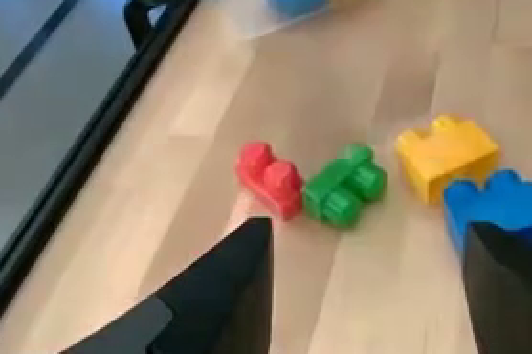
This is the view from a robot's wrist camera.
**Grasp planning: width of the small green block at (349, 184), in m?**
Approx. 0.043 m.

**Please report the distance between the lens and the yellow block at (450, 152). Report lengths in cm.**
Approx. 47.3 cm.

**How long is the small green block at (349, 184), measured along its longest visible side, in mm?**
Approx. 62 mm.

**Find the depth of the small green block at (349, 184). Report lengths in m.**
Approx. 0.485 m.

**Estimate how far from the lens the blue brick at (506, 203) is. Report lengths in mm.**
Approx. 435 mm.

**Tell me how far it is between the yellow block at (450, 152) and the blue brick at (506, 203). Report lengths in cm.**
Approx. 6.0 cm.

